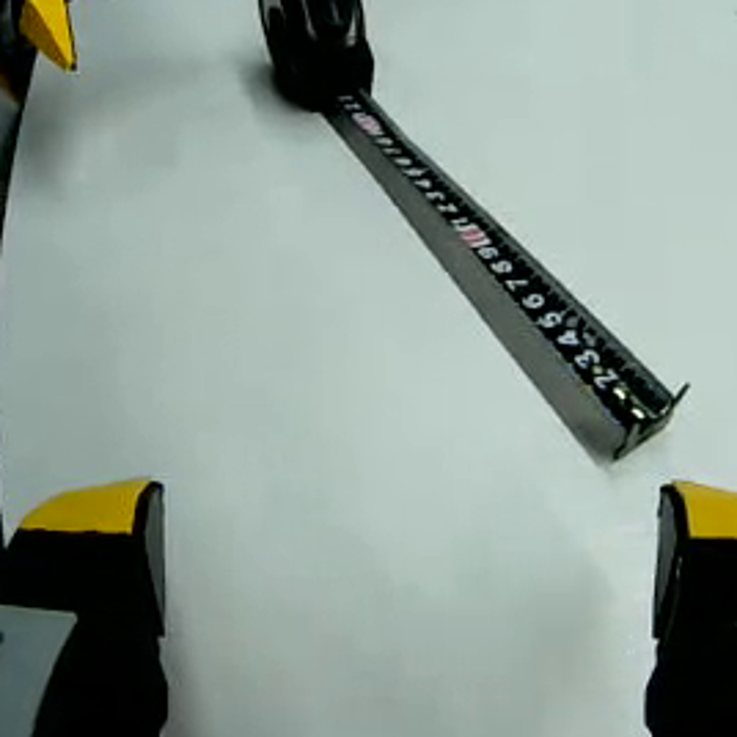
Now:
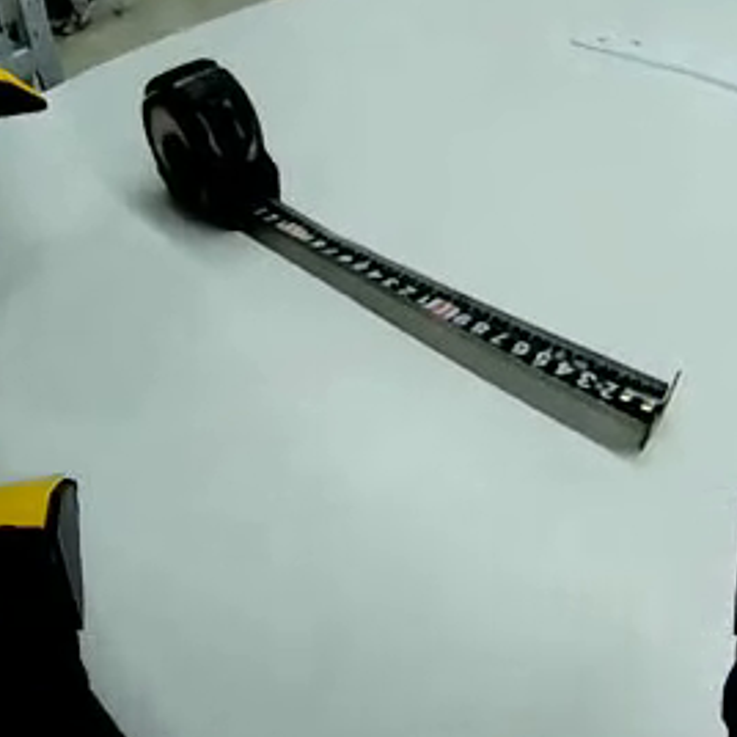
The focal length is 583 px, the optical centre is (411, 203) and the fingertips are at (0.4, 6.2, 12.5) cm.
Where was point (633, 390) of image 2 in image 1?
[630, 389]
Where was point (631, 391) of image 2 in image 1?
[627, 389]
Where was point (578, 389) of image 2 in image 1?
[573, 366]
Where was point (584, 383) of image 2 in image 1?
[582, 362]
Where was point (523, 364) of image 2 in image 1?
[528, 319]
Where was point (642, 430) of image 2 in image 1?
[620, 437]
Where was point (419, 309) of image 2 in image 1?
[451, 230]
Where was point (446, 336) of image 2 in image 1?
[466, 266]
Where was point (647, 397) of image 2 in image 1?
[643, 403]
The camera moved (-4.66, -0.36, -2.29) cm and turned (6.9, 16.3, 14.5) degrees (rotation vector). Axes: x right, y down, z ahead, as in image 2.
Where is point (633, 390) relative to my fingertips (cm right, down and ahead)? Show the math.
Match in image 1: (630, 389)
Lens distortion: large, but it mostly cancels out here
Without the rotation = (630, 389) rotated by (-6.9, -16.3, -14.5) degrees = (507, 413)
Disparity in x = 507 - 633 = -126 px
Pixels from centre = 507 - 411 = 96 px
Depth = (focal length * move right - pixels from centre * move ahead) / disparity = (583 * (-4.66) - 96 * (-2.29)) / (-126) = (-2716.78 - (-219.84)) / (-126) = -2496.94 / (-126) = 19.8 cm
Right of the camera: about 8.2 cm
Down from the camera: about 7.0 cm
Offset = (right, down, depth) - fingertips = (8.2, 7.0, 19.8) - (0.4, 6.2, 12.5) = (7.8, 0.8, 7.3) cm
Between the fingers? no
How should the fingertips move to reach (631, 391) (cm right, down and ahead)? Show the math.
Match in image 1: (627, 389)
Lens distortion: large, but it mostly cancels out here
Without the rotation = (627, 389) rotated by (-6.9, -16.3, -14.5) degrees = (505, 414)
Disparity in x = 505 - 631 = -126 px
Pixels from centre = 505 - 411 = 94 px
Depth = (focal length * move right - pixels from centre * move ahead) / disparity = (583 * (-4.66) - 94 * (-2.29)) / (-126) = (-2716.78 - (-215.26)) / (-126) = -2501.52 / (-126) = 19.9 cm
Right of the camera: about 8.2 cm
Down from the camera: about 7.0 cm
Offset = (right, down, depth) - fingertips = (8.2, 7.0, 19.9) - (0.4, 6.2, 12.5) = (7.8, 0.8, 7.4) cm
Between the fingers? no
